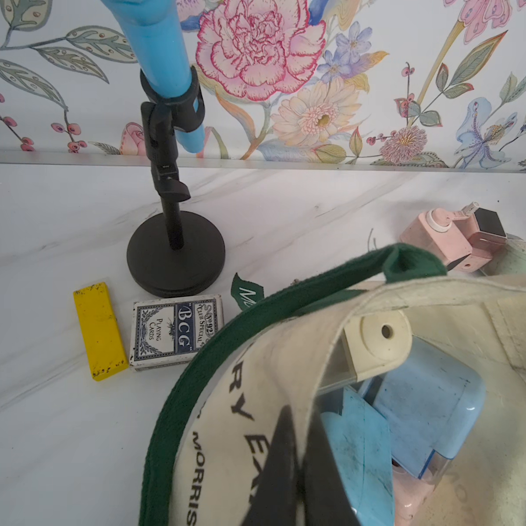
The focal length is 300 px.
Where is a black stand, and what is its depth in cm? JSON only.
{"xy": [175, 247], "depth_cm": 34.5}
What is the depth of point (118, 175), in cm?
40.2
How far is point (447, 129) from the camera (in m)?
0.54
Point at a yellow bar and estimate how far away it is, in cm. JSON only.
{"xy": [99, 327], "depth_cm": 29.6}
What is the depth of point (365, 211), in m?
0.48
